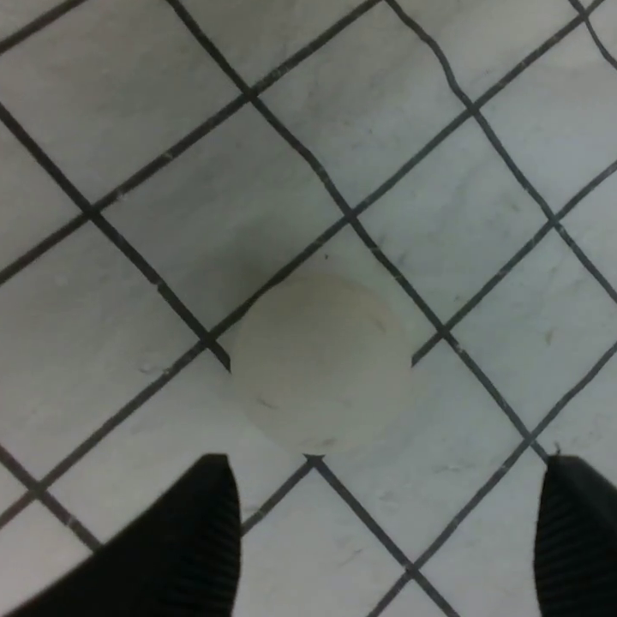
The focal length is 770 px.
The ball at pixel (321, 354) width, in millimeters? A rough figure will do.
I'd say 37mm.
